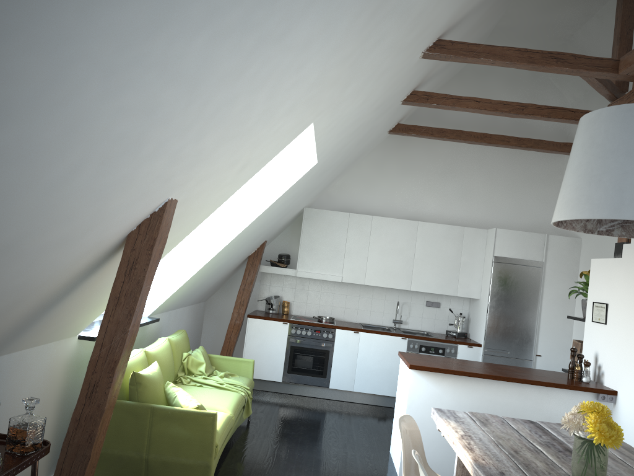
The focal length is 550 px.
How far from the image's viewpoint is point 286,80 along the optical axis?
265cm

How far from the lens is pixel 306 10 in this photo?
2.16m

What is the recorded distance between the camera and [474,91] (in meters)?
7.69

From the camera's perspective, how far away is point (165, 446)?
11.4ft

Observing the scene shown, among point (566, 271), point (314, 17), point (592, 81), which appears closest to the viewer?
point (314, 17)

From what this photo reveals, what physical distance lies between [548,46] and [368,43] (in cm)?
487

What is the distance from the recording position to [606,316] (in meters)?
4.72

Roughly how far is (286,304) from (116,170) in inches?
216

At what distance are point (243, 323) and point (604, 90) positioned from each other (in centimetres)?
480

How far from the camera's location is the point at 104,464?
3.50 meters

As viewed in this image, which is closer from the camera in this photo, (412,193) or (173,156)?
(173,156)

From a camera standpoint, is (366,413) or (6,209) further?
(366,413)

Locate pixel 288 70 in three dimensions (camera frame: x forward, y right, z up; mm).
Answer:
(2567, -135, 780)

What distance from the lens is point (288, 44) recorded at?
2305 mm

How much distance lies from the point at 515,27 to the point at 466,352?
13.1 ft

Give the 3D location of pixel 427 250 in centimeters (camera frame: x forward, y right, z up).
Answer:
(712, 143, -16)

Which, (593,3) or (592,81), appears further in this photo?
(593,3)

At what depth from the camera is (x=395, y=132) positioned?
7235 millimetres

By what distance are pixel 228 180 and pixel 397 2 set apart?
1.39 m

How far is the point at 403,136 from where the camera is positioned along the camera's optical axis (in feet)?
25.2

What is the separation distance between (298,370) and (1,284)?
4978 millimetres

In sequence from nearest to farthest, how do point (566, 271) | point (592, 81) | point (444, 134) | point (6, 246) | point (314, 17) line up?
point (6, 246)
point (314, 17)
point (592, 81)
point (566, 271)
point (444, 134)

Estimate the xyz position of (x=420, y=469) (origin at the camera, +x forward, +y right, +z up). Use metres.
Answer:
(2.51, 0.47, -1.06)
